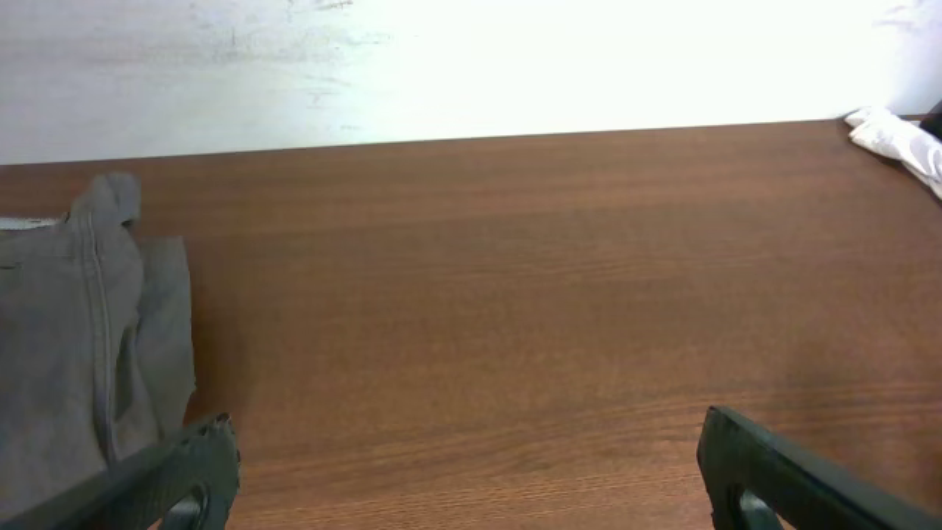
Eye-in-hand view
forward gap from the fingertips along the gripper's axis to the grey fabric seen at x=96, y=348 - 193 mm.
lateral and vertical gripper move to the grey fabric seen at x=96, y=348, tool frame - 256 mm left; 119 mm down.
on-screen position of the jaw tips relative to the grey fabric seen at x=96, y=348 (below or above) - Below.
